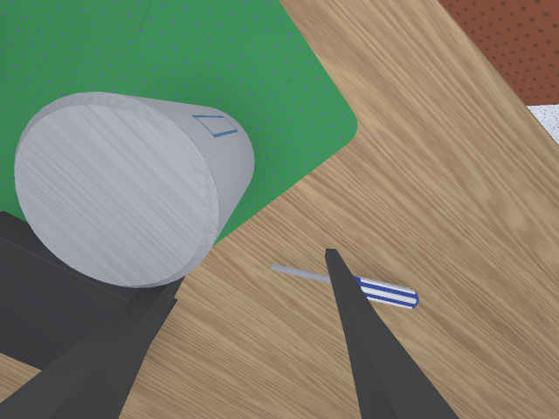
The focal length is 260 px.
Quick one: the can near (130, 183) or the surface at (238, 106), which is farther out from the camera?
surface at (238, 106)
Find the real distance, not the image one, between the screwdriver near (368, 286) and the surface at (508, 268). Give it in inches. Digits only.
4.8
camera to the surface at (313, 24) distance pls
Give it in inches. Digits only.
6.4
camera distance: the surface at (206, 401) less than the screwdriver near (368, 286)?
No
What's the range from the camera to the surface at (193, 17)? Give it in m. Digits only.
0.163
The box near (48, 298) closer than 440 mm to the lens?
Yes
